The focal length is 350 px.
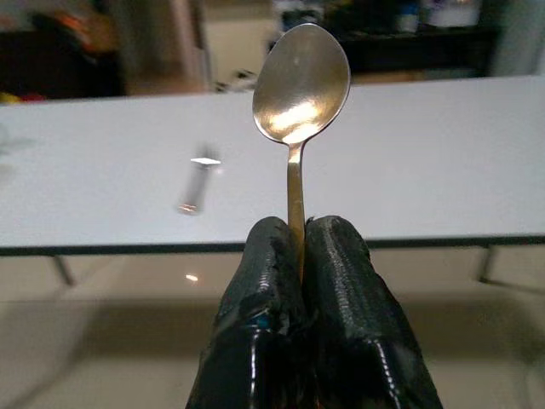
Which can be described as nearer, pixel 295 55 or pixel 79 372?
pixel 295 55

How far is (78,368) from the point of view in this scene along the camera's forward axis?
0.899m

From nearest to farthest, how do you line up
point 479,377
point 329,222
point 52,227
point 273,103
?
point 329,222 → point 273,103 → point 52,227 → point 479,377

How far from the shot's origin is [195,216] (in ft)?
1.192

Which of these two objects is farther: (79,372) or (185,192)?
(79,372)

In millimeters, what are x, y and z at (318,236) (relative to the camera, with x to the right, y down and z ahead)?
(11, 9, 86)

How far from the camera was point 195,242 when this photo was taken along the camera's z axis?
1.072ft

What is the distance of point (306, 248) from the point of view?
8.7 cm

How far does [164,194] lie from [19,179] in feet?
0.775

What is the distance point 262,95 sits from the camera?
0.133 m

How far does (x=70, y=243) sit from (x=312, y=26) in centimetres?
32.6

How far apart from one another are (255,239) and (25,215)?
42.6 centimetres

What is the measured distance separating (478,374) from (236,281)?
101.8cm

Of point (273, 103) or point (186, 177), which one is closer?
point (273, 103)

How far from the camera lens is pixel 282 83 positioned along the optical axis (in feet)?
0.432

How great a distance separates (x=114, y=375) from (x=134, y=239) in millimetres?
713

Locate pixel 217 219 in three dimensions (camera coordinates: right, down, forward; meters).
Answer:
(-0.059, 0.018, 0.358)

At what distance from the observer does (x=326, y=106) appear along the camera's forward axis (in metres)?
0.124

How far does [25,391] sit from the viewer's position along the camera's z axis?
866 millimetres

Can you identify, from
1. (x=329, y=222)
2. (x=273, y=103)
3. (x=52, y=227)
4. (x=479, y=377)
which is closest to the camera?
(x=329, y=222)

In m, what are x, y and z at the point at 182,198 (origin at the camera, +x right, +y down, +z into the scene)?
(-0.107, -0.004, 0.398)

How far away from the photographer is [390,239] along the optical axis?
1.061 feet

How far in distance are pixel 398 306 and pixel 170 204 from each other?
35.3cm
